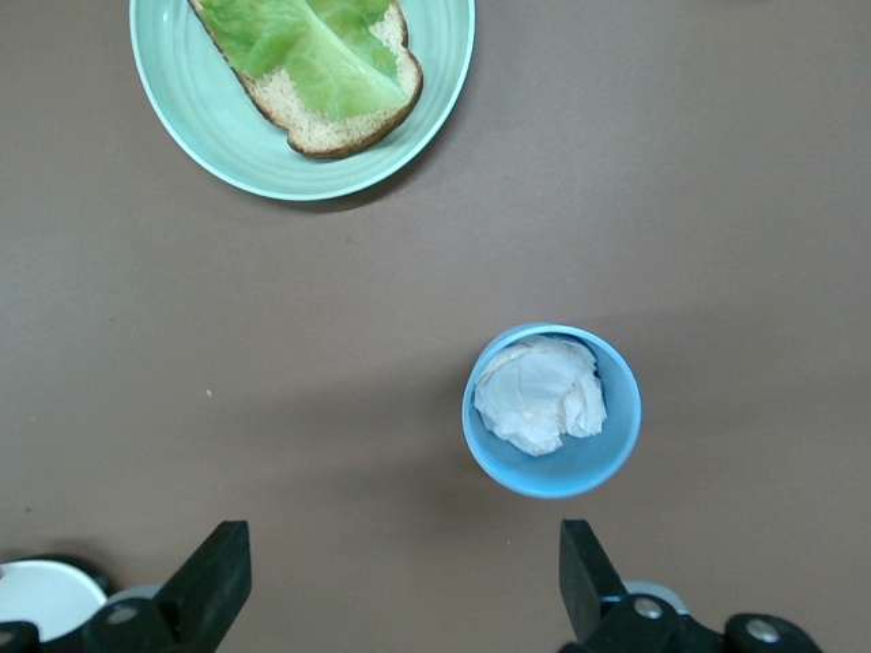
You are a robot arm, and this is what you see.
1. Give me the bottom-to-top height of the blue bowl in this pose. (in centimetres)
9.8
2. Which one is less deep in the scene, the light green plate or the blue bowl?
blue bowl
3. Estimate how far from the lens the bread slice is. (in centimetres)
31.2
